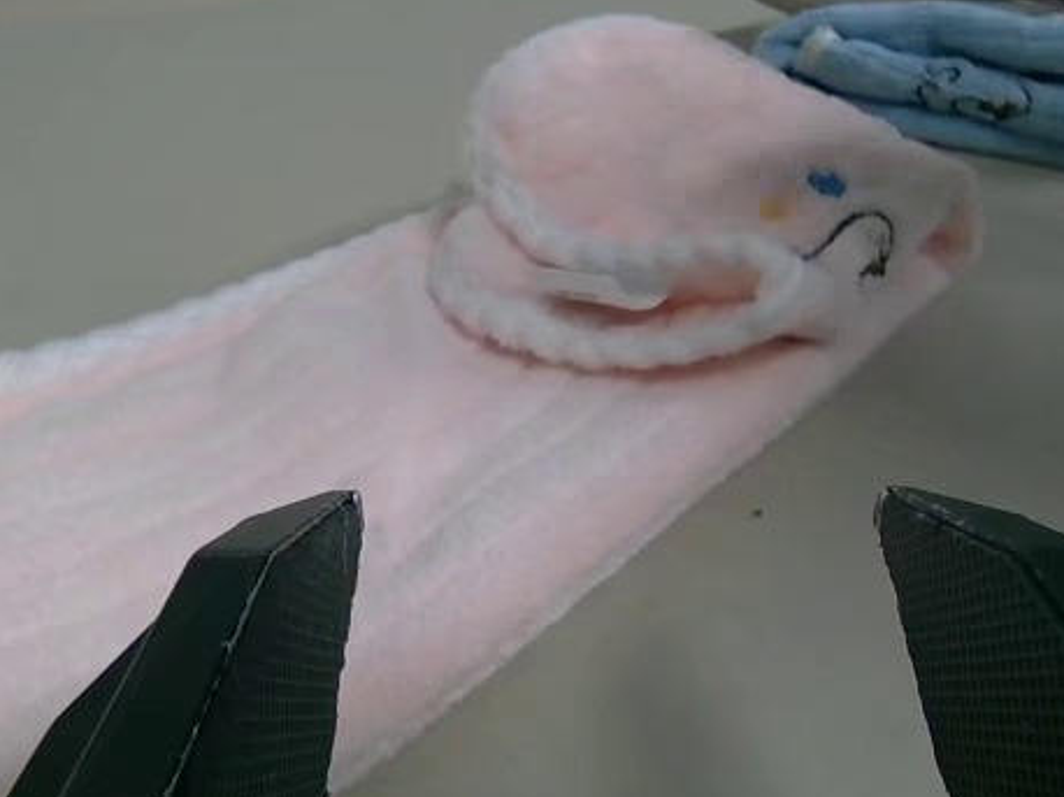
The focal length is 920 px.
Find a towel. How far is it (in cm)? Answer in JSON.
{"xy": [972, 77], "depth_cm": 36.8}
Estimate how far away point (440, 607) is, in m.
0.15
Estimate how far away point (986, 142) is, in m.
0.38
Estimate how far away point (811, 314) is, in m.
0.21
